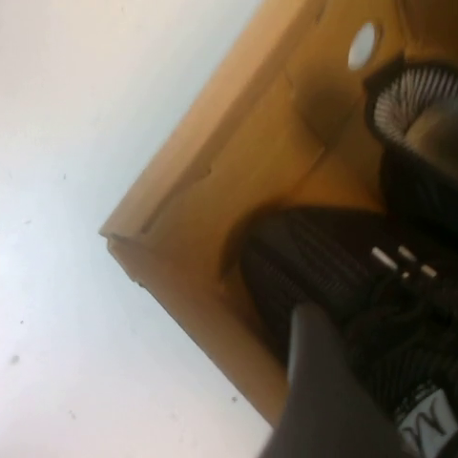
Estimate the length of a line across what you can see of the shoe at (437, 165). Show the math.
Physical span ~ 8.3 cm
Opposite edges: (437, 64), (437, 232)
Apparent span = 232 - 64 = 168 px
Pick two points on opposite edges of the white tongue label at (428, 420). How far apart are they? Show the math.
Physical span ~ 1.9 cm
Opposite edges: (415, 407), (449, 441)
Apparent span = sqrt((449 - 415)**2 + (441 - 407)**2) = 48 px
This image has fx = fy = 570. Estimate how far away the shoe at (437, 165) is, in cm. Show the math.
Depth = focal length * physical span / apparent span = 570 * 8.3 / 168 = 28.2 cm
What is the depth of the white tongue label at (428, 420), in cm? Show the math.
Depth = focal length * physical span / apparent span = 570 * 1.9 / 48 = 22.6 cm
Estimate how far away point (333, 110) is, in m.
0.344
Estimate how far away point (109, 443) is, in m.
0.409
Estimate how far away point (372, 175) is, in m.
0.363
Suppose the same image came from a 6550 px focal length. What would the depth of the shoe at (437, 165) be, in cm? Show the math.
Depth = focal length * physical span / apparent span = 6550 * 8.3 / 168 = 323.6 cm
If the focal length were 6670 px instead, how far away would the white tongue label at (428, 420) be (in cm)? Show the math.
Depth = focal length * physical span / apparent span = 6670 * 1.9 / 48 = 264.0 cm
